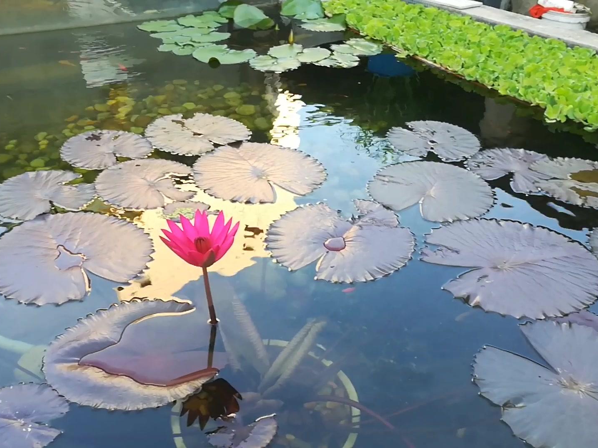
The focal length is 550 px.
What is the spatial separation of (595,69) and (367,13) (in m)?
1.74

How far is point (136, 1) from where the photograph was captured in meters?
4.16

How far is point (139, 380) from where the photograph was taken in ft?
4.18

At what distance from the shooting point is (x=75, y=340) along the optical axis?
4.53ft

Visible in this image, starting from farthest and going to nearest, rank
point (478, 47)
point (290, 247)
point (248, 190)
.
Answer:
point (478, 47), point (248, 190), point (290, 247)

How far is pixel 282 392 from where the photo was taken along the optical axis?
130 cm

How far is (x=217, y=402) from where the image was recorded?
49.9 inches

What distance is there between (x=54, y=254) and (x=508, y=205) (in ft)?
5.12

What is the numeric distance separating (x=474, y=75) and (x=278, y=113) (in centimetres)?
120

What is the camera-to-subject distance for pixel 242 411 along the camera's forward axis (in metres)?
1.26

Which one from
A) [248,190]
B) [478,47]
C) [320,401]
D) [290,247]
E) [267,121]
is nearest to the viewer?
[320,401]

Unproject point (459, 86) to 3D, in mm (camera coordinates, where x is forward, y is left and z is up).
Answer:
(3113, -912, 784)

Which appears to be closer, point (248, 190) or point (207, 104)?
point (248, 190)

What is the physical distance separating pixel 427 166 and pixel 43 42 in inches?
112

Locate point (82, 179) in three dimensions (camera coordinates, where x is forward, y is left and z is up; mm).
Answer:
(2124, 832, 171)

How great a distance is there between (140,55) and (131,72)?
12.8 inches

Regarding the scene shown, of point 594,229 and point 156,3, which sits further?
point 156,3

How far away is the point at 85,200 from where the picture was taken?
198 centimetres

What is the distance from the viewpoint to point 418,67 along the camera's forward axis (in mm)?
3414

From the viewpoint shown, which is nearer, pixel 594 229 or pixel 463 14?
pixel 594 229

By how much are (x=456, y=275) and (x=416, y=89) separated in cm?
167

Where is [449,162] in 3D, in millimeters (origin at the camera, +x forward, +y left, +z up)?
(2285, -629, 257)

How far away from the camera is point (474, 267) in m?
1.65
